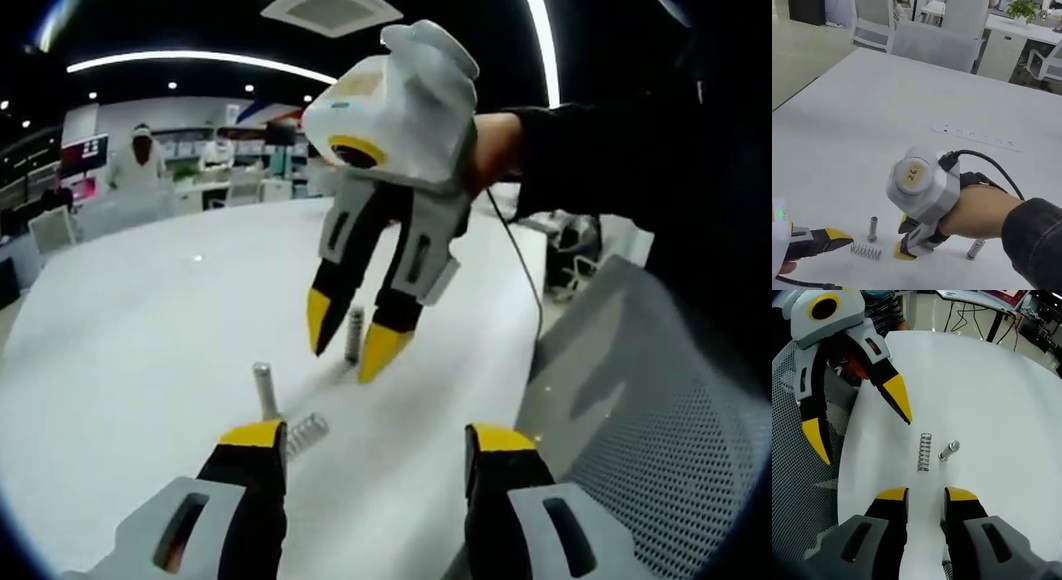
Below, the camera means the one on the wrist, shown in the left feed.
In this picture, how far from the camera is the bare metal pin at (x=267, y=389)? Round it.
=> 16 cm
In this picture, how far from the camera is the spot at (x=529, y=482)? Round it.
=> 6 cm
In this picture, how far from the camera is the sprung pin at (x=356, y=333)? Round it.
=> 25 cm
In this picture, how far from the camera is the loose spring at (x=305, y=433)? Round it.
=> 18 cm
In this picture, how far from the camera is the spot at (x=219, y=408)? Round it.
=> 18 cm
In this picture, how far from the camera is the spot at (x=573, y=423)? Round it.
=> 17 cm
